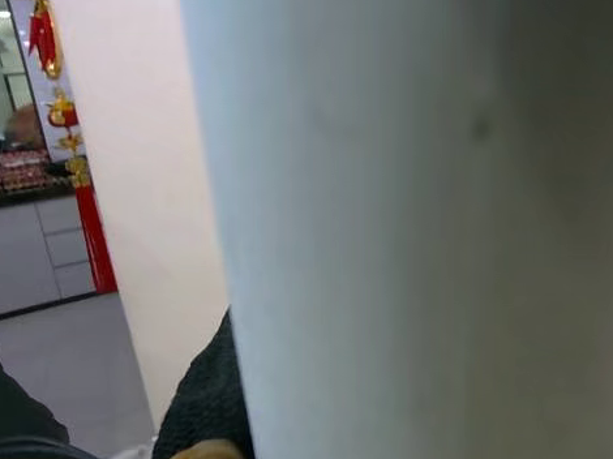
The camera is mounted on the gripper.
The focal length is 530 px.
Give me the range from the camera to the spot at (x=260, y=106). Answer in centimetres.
It's roughly 5.4 cm from the lens.
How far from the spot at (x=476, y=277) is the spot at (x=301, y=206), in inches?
About 0.7 in apart.
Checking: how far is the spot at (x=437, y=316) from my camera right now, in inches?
2.1 in.
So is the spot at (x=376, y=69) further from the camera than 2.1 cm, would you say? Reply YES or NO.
YES
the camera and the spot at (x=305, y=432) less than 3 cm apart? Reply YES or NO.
NO
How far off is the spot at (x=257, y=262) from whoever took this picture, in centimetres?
Roughly 6.1 cm.
